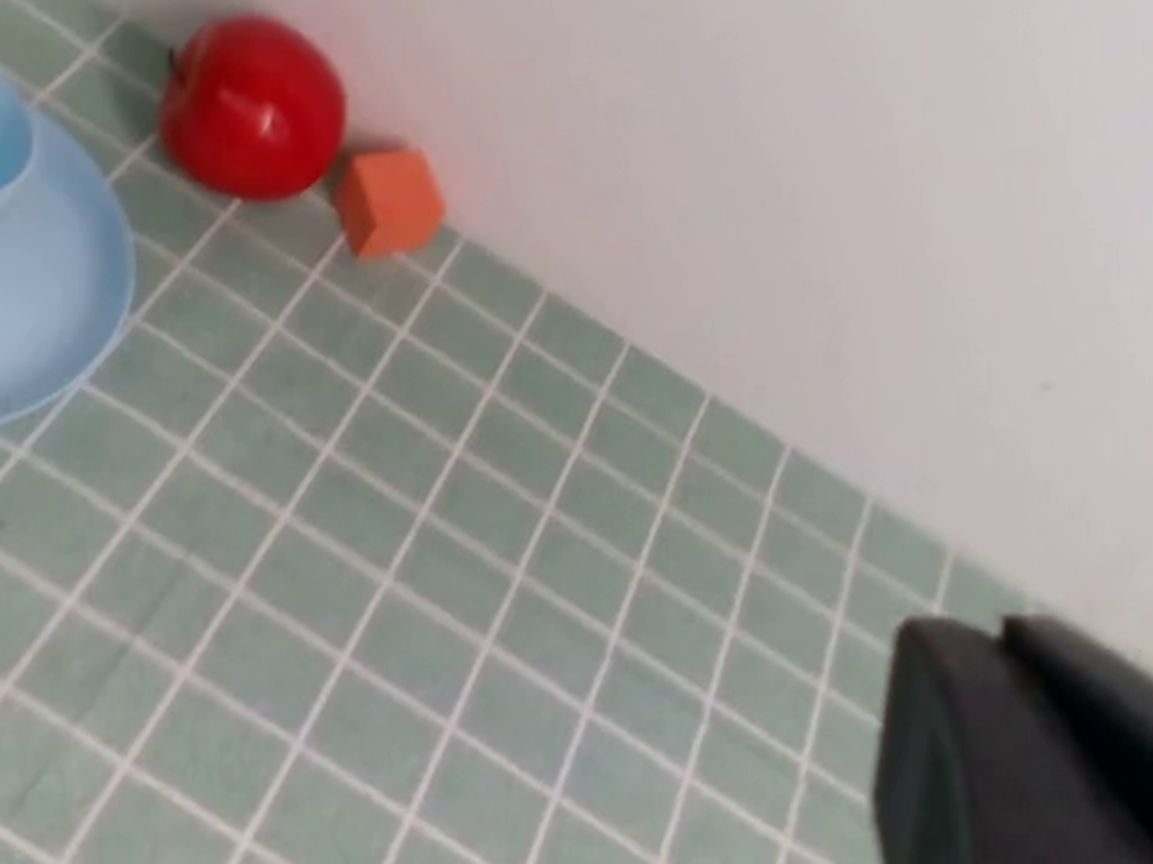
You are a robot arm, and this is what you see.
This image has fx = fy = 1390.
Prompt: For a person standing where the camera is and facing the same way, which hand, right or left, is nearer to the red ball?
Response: left

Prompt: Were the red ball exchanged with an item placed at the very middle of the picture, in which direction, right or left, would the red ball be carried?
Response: right

